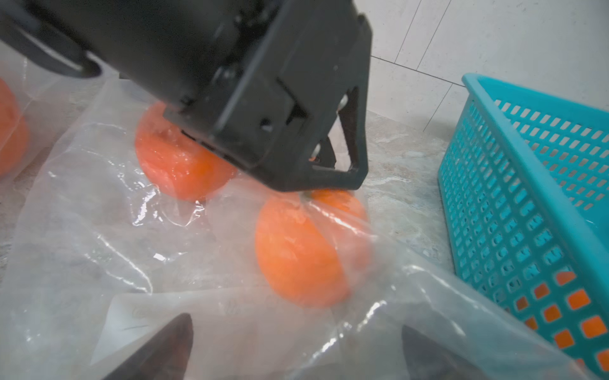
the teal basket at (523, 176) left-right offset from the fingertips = right by 5 inches
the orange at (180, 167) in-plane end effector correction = left by 3 inches, then up by 2 inches
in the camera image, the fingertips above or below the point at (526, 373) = above
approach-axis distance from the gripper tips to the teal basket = 2 inches
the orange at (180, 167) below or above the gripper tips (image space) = above
